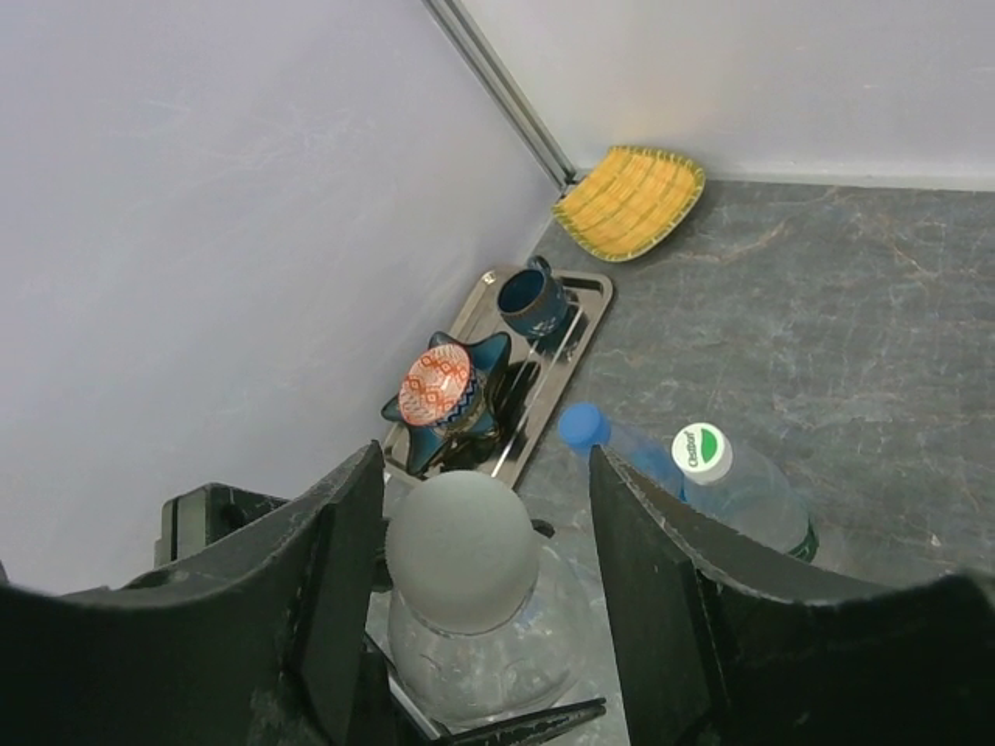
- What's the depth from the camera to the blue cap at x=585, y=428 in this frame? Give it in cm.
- about 41.6 centimetres
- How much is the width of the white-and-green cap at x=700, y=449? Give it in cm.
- about 3.5 centimetres
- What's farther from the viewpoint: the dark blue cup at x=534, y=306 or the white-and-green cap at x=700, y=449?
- the dark blue cup
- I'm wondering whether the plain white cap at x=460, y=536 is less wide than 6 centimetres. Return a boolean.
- true
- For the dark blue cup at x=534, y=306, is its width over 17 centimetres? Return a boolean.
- false
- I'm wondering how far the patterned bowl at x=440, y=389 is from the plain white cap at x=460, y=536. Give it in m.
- about 0.655 metres
